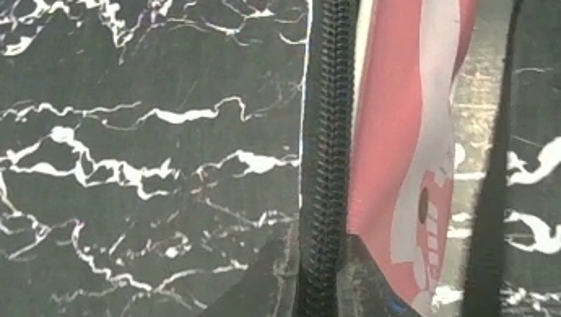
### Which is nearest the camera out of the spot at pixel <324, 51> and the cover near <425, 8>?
The spot at pixel <324, 51> is nearer.

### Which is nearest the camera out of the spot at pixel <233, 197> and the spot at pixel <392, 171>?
The spot at pixel <392, 171> is nearer.

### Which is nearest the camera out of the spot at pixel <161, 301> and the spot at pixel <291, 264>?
The spot at pixel <291, 264> is nearer.

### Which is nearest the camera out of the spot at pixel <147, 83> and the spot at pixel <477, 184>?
The spot at pixel <477, 184> is nearer.

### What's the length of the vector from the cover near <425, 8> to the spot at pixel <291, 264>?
Close to 100mm.

